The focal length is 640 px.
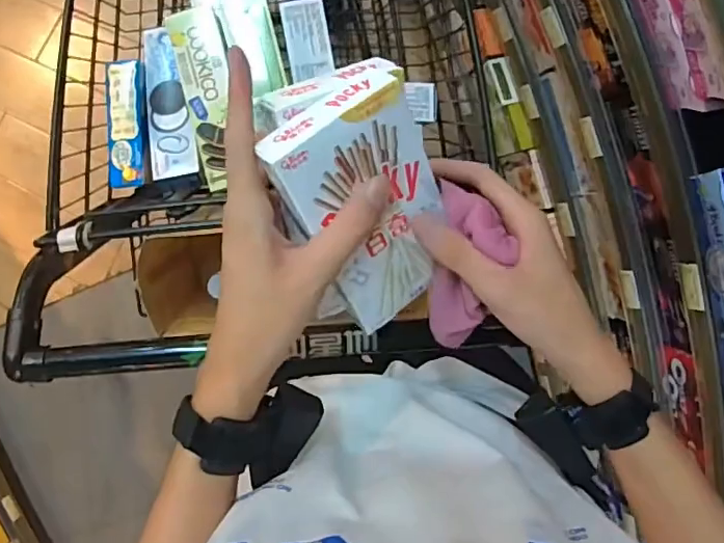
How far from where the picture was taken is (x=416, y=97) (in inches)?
30.03

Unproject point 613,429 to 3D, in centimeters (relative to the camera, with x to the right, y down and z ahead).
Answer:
(16.8, 10.0, 39.0)

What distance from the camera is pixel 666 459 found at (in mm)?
381

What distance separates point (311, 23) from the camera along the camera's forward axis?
68.2cm

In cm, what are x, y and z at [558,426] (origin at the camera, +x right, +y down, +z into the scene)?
(13.8, 10.5, 42.1)

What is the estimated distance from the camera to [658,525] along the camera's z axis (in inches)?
15.06

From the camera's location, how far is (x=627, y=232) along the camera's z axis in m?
0.959

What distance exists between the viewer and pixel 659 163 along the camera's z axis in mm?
797

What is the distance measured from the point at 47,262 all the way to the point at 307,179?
1.104 ft

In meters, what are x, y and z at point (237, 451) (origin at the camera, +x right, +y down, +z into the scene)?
(-0.074, 0.106, 0.363)

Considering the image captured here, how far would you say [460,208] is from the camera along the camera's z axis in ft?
1.276

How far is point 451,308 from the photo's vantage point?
1.396ft

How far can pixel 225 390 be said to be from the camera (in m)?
0.352
